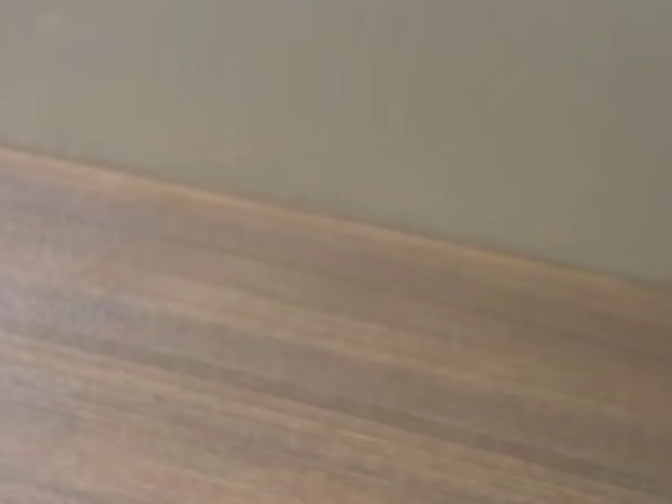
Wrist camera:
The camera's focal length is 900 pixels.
Point (618, 86) and point (298, 494) differ in depth, and the closer of them is point (298, 494).
Looking through the camera, point (229, 128) is about 678 mm away.
The picture puts point (312, 133) at a depth of 657 mm.
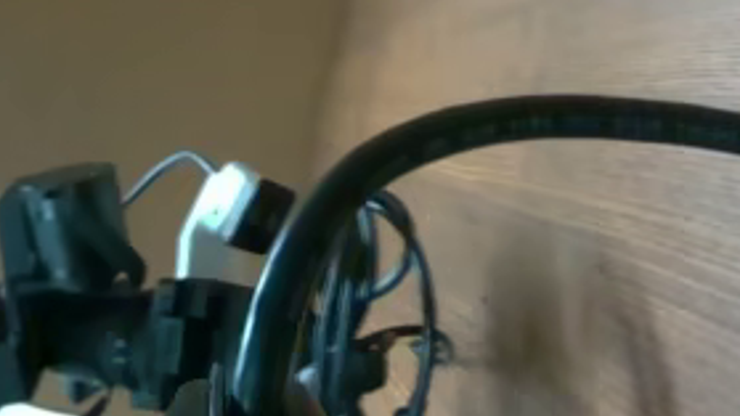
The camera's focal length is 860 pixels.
Point (531, 46) and point (627, 54) differ in depth, and the closer of them is point (627, 54).
Looking through the camera, point (157, 155) is about 1066 mm away.
The picture puts point (558, 83) at a depth of 437 mm.
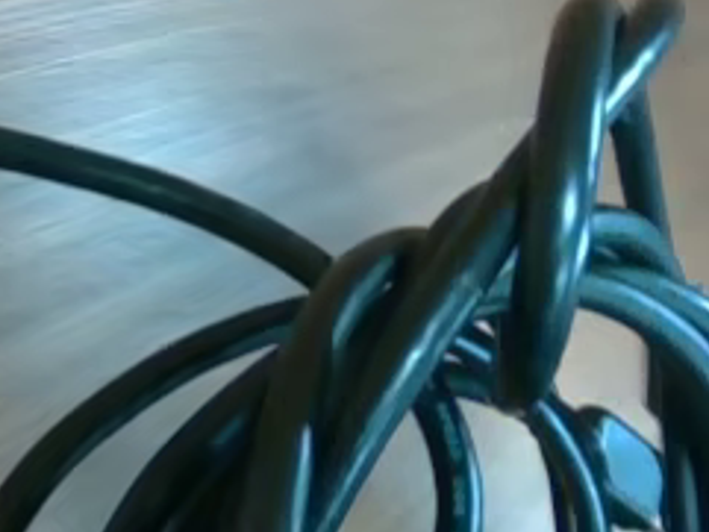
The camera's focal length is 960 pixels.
Point (301, 404) and point (330, 242) differ in depth, and the closer of them is point (301, 404).
Looking through the camera, point (528, 10) is about 345 mm away.
The picture puts point (92, 530) at a depth of 187 mm.
